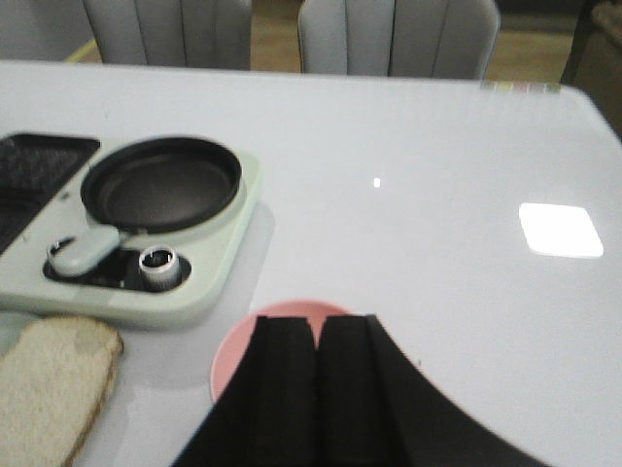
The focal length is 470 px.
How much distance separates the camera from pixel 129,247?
45.7 cm.
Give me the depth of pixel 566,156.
67.7 cm.
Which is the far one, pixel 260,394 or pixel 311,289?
Pixel 311,289.
